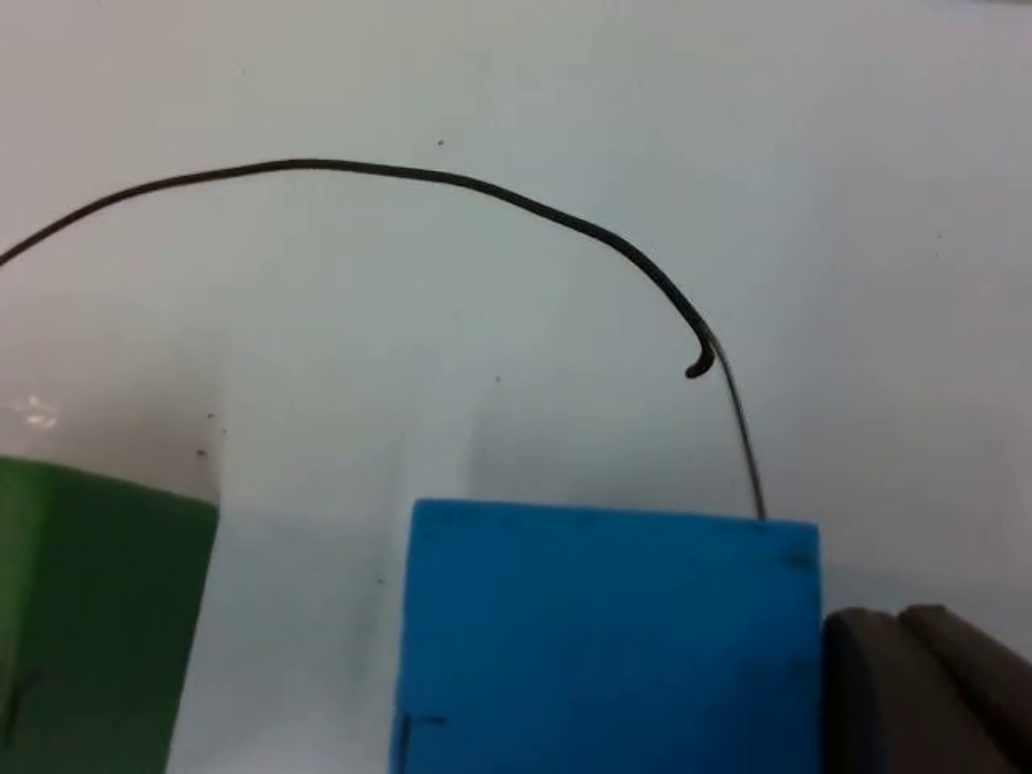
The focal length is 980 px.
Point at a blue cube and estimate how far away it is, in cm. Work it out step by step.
Location: (605, 637)
Edges: (403, 636), (819, 641)
Size in pixels = √((819 − 403)² + (641 − 636)²) = 416 px
True size ≈ 4.5 cm
Depth = focal length × true size / size in pixels = 980 × 4.5 / 416 = 10.6 cm
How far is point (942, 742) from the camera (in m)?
0.09
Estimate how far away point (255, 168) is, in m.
0.20
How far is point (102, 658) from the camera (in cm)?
14.4
